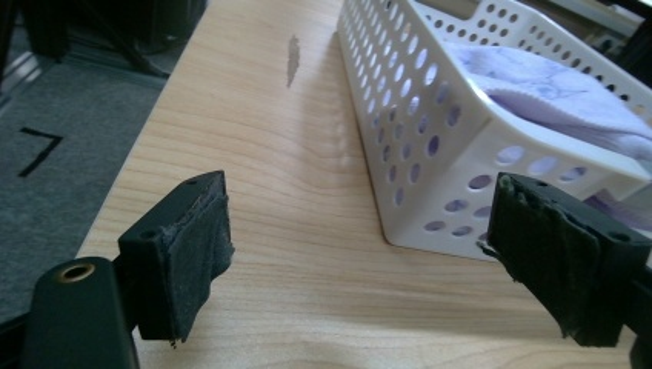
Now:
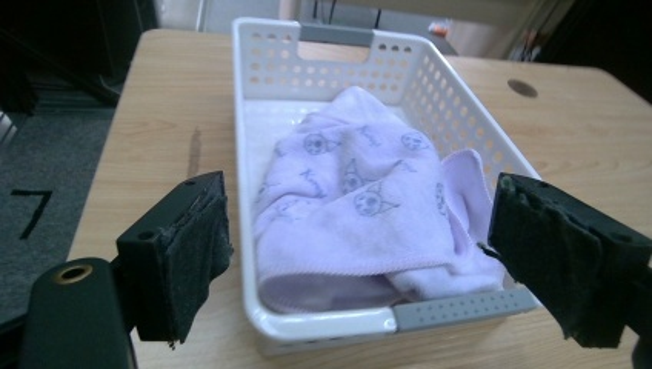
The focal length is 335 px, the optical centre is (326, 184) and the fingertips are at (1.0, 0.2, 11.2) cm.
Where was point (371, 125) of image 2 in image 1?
[505, 49]
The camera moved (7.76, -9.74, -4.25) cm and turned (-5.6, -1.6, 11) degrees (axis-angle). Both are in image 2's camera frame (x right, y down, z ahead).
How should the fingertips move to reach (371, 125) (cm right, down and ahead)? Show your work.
Same point in image 1: (505, 49)
Lens distortion: small
With the camera's turn undone = (505, 49) rotated by (5.6, 1.6, -11) degrees = (492, -28)
Shift in y = -28 − 125 = -153 px
Pixels from centre = -28 − 184 = -212 px
Depth = (focal length × move down − pixels from centre × move ahead) ÷ shift = (335 × (-9.74) − (-212) × (-4.25)) ÷ (-153) = (-3262.9 − 901) ÷ (-153) = -4163.9 ÷ (-153) = 27.2 cm
Right of the camera = (x − centre x) × depth ÷ focal length = (371 − 326) × 27.2 ÷ 335 = 3.7 cm
Down from the camera = (y − centre y) × depth ÷ focal length = (125 − 184) × 27.2 ÷ 335 = -4.8 cm
From the fingertips = (right, down, depth) − fingertips = (3.7, -4.8, 27.2) − (1.0, 0.2, 11.2) = (2.7, -5.0, 16.0) cm
Would the fingertips close on that exact spot? no
